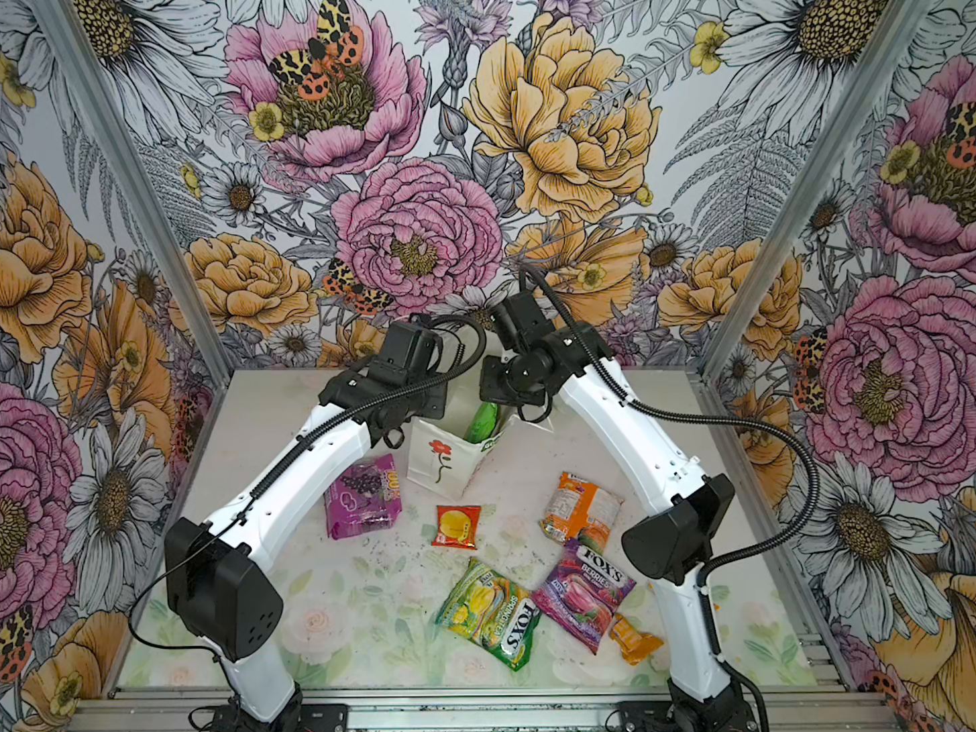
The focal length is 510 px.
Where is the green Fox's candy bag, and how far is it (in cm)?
(483, 606), 84.6 cm
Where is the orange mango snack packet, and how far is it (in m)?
(579, 509), 0.953 m
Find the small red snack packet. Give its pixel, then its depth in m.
(457, 527), 0.946 m
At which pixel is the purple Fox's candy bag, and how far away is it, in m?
(581, 594), 0.859 m
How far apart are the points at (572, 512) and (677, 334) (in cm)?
55.0
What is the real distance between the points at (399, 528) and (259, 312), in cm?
57.7
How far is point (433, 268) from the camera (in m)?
1.056
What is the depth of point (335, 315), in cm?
114.5
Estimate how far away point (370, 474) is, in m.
0.972
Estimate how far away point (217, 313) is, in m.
1.129
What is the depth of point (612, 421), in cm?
56.8
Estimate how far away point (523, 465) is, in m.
1.060
